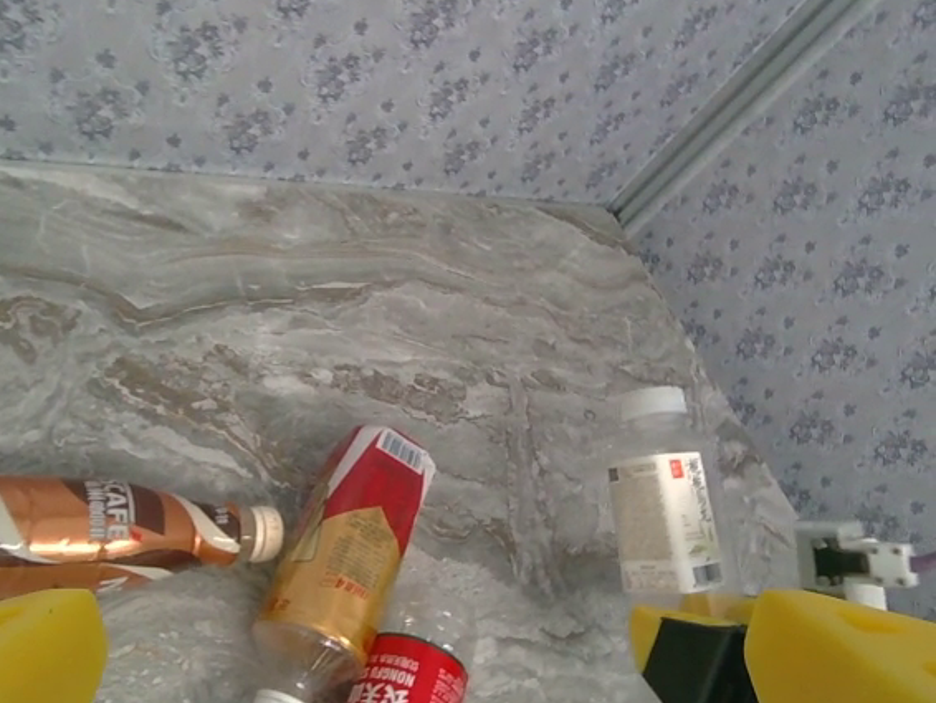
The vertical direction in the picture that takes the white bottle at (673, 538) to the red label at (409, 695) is down.
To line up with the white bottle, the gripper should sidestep right.
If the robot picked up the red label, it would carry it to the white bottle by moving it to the right in the frame.
